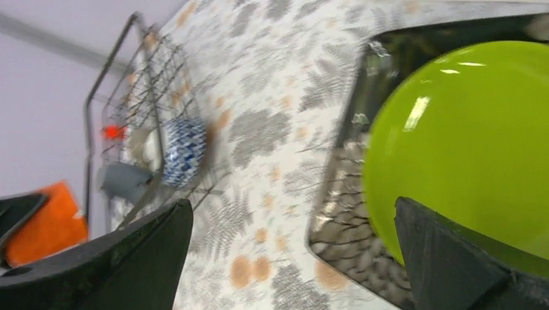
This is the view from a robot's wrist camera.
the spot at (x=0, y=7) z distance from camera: 82.9 centimetres
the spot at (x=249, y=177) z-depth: 48.6 centimetres
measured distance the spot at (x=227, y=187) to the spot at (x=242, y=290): 14.6 centimetres
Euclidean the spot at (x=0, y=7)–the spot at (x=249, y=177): 76.2 centimetres
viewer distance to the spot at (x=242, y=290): 44.2 centimetres
